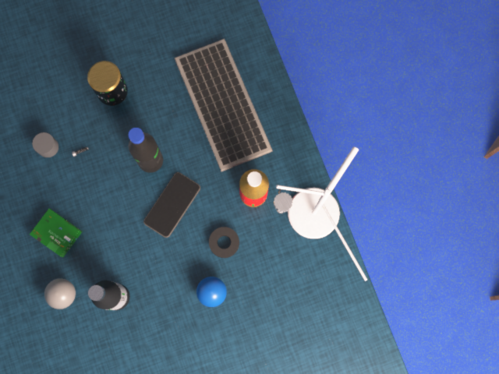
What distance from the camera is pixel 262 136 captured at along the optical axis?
1651 mm

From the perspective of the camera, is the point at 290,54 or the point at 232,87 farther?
the point at 290,54

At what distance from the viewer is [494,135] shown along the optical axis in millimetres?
2638

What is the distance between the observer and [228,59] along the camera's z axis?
5.531 ft

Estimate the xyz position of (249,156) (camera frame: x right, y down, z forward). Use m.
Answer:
(-0.001, -0.072, 1.645)

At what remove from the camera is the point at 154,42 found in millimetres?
1710

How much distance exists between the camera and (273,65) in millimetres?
1702

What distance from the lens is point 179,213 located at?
63.91 inches

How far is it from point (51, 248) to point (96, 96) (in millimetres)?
379

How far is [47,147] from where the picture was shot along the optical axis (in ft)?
5.31

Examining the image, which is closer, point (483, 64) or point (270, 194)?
point (270, 194)

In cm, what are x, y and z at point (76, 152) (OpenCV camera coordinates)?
(-40.5, -8.1, 164.7)

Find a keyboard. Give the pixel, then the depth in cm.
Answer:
(223, 105), 166.7 cm

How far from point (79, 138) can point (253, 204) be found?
44.6 centimetres

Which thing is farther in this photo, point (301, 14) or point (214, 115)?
point (301, 14)

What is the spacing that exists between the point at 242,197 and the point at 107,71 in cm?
41.5

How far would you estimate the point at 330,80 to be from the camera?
267.2 cm

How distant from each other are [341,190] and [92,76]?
125.5 cm
